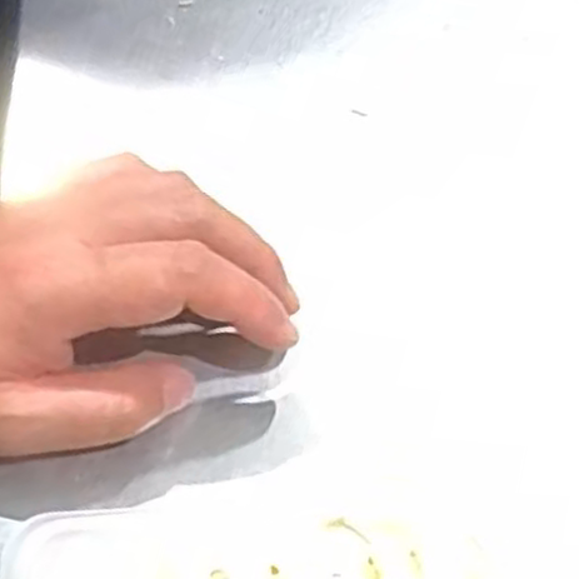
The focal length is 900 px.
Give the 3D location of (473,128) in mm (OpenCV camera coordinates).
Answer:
(81, -71, 397)

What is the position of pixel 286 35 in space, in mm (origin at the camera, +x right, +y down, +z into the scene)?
(-1, -110, 397)

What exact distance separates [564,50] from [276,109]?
0.431 feet

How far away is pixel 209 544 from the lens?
0.880 feet

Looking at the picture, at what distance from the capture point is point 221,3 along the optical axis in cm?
40.9

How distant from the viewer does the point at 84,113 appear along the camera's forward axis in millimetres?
434

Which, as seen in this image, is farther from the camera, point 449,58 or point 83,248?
point 449,58

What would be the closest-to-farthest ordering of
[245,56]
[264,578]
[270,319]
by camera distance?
[264,578] → [270,319] → [245,56]

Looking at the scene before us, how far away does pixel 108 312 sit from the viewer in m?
0.27

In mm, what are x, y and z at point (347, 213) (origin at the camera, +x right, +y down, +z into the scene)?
(27, -35, 419)

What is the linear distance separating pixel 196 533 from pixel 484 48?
25.4 cm

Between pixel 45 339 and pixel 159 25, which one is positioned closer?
pixel 45 339

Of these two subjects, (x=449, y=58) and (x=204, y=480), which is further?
(x=449, y=58)

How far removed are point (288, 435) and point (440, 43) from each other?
0.20 metres

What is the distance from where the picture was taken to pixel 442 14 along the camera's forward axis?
0.41 m

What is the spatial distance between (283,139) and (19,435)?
18.6cm

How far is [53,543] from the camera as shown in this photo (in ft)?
0.88

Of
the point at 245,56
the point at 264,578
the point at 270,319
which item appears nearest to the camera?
the point at 264,578

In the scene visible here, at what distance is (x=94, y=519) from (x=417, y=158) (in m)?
0.22

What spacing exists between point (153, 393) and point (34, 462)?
0.05 m

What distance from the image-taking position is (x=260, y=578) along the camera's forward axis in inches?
10.07

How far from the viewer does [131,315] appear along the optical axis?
27.2 centimetres

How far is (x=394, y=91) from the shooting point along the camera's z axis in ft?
1.32
